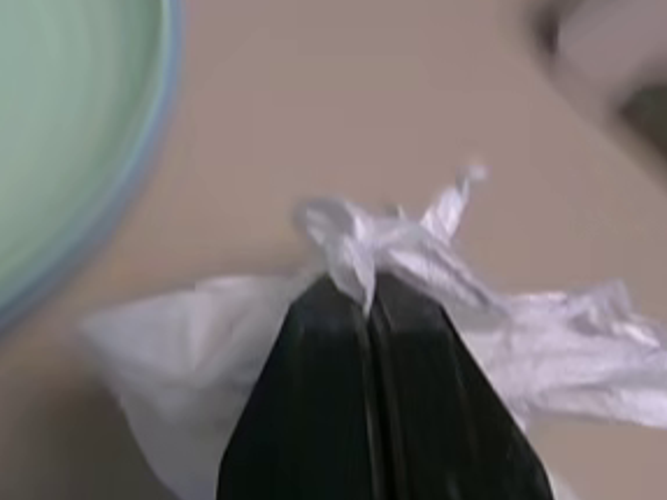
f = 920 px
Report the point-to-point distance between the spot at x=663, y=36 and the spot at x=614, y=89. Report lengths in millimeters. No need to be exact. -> 35 millimetres
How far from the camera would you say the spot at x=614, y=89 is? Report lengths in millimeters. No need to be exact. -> 266 millimetres
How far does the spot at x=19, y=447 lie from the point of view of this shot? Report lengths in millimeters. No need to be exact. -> 184 millimetres
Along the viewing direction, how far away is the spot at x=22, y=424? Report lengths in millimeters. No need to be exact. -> 187 millimetres
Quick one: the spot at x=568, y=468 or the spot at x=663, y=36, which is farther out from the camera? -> The spot at x=663, y=36
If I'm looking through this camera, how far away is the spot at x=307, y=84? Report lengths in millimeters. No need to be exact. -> 247 millimetres
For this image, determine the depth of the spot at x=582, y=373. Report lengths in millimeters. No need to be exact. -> 131 millimetres
